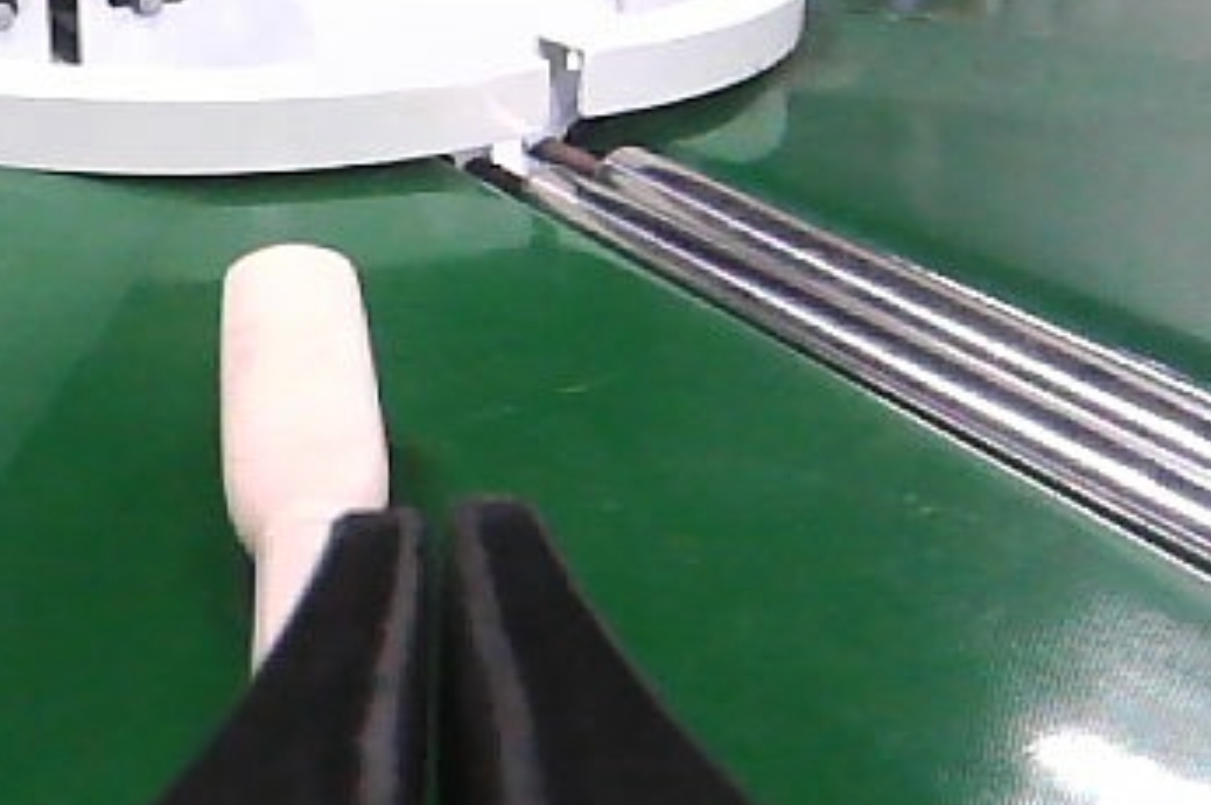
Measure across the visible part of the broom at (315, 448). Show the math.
True span ≈ 3.9 cm
Edges: (220, 462), (386, 439)
Apparent span = sqrt((386 - 220)^2 + (462 - 439)^2) = 168 px
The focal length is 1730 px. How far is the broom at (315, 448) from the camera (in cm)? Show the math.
Depth = focal length * true span / apparent span = 1730 * 3.9 / 168 = 40.2 cm
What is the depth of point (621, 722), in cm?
8.8
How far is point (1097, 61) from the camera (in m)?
0.94
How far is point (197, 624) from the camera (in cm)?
42.3
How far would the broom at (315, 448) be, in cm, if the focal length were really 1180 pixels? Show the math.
Depth = focal length * true span / apparent span = 1180 * 3.9 / 168 = 27.4 cm
